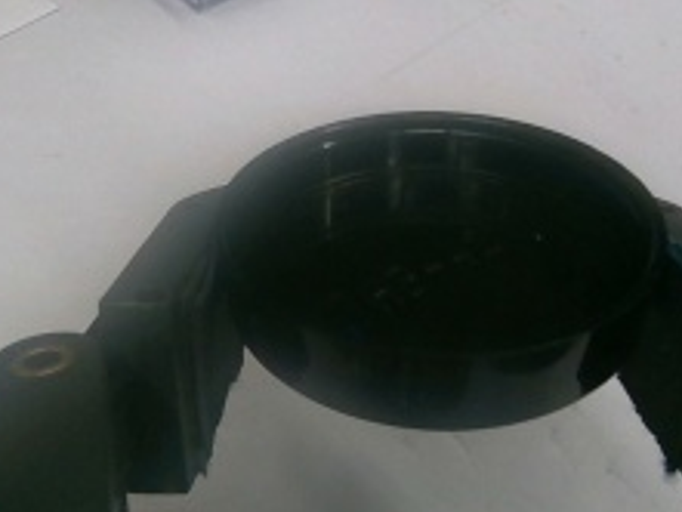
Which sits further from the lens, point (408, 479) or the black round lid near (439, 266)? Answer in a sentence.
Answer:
Point (408, 479) lies farther out.
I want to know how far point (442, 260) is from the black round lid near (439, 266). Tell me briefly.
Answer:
Best guess: 0.2 centimetres.
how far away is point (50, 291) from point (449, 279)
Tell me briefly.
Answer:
Roughly 9.4 centimetres in a straight line.
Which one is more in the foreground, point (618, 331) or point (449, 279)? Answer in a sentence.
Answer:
Pretty sure it's point (618, 331).
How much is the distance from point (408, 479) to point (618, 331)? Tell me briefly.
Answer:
7.3 centimetres or so.
